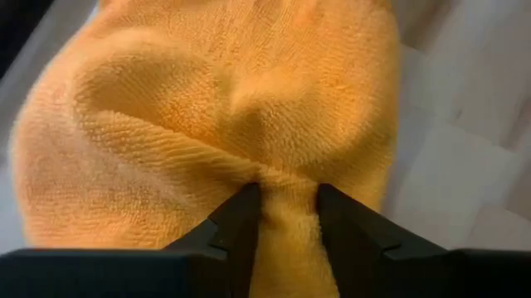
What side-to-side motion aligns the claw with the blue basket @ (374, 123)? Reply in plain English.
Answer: This image doesn't seem to have a blue basket in it.
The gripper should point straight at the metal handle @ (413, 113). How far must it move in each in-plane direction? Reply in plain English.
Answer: This photo doesn't show any metal handle.
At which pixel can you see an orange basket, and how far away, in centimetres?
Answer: I don't see an orange basket.
